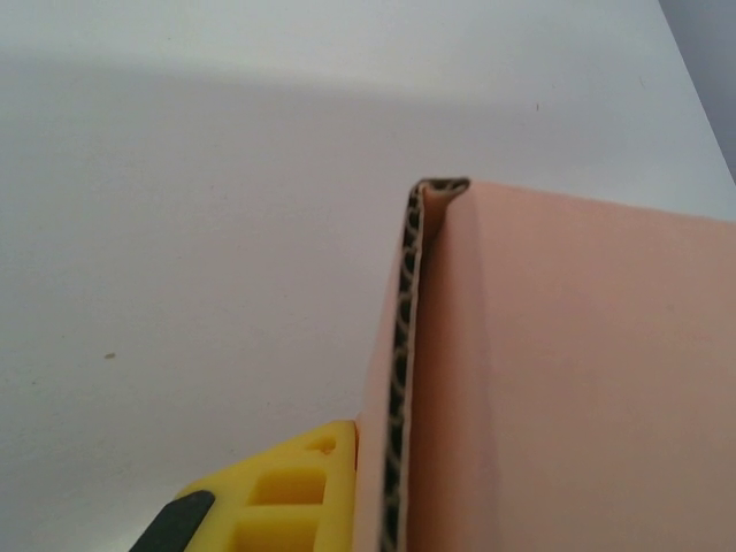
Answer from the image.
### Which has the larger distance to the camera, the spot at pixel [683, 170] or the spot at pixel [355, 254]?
spot at pixel [683, 170]

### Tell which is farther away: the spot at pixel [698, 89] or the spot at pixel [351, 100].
spot at pixel [698, 89]

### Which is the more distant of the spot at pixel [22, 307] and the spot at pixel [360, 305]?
spot at pixel [360, 305]

